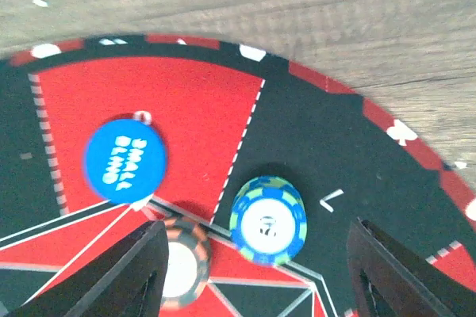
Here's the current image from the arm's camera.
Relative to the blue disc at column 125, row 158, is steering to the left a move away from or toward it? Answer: toward
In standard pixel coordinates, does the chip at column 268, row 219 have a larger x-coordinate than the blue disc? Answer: yes
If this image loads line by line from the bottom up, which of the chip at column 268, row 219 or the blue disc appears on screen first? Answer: the chip
